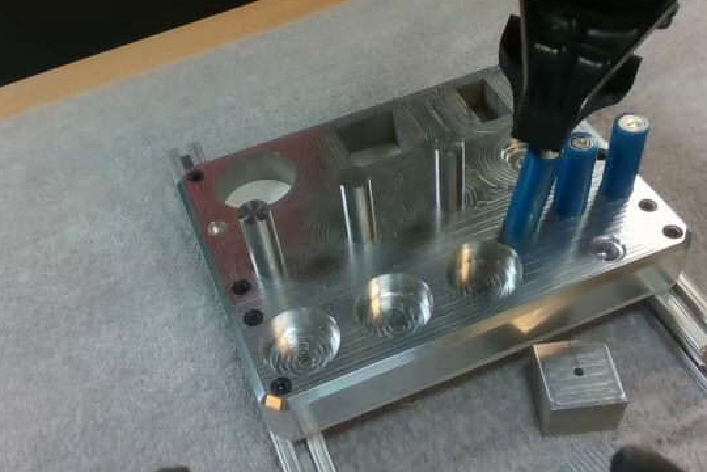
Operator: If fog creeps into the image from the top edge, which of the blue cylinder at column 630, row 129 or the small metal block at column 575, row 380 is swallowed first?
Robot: the blue cylinder
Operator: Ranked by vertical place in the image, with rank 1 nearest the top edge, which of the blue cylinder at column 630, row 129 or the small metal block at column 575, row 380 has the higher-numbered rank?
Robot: the small metal block
